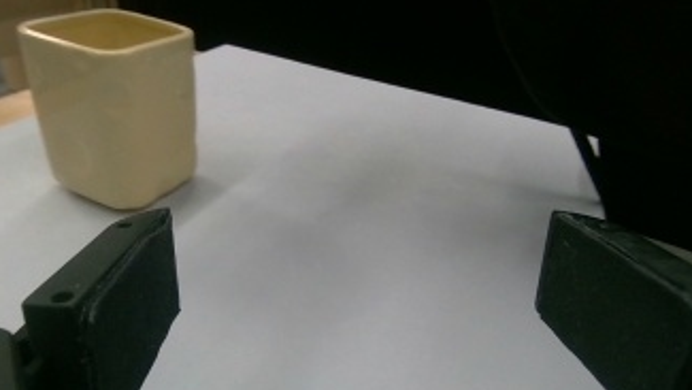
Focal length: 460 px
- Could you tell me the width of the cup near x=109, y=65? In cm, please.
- 9.8 centimetres
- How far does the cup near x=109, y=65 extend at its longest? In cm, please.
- 13.7 centimetres
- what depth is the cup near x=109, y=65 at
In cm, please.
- 25.5 centimetres
